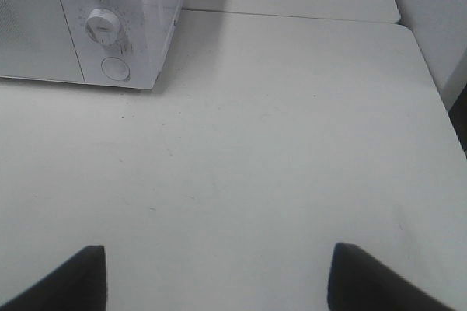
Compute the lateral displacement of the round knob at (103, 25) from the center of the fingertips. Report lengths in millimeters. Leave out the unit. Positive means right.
-121
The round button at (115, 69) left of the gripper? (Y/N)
Y
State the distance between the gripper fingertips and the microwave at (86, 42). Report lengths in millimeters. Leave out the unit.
432
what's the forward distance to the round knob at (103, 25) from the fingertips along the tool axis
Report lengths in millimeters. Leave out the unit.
368
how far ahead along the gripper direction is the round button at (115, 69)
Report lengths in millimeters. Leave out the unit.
417
